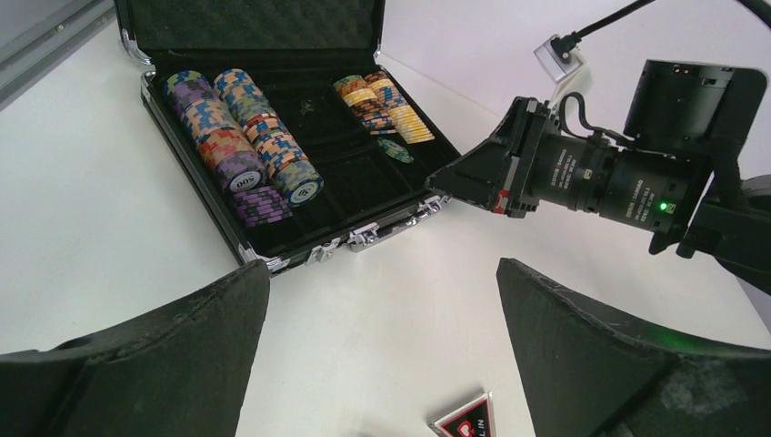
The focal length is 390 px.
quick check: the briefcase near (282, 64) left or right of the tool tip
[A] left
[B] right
[A] left
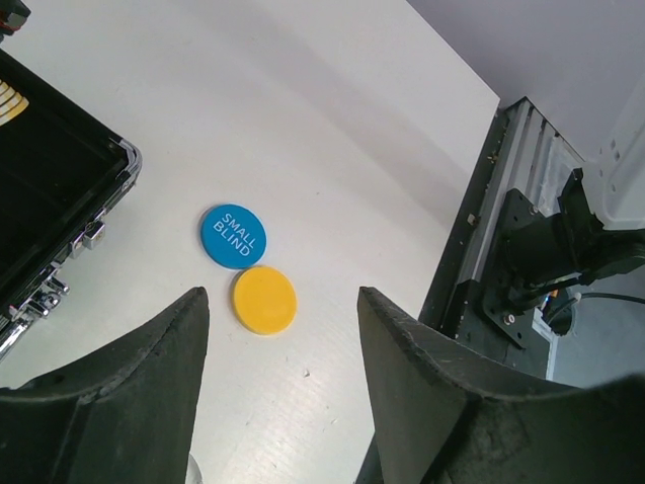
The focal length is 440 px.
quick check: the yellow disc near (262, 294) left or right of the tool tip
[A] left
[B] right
[A] left
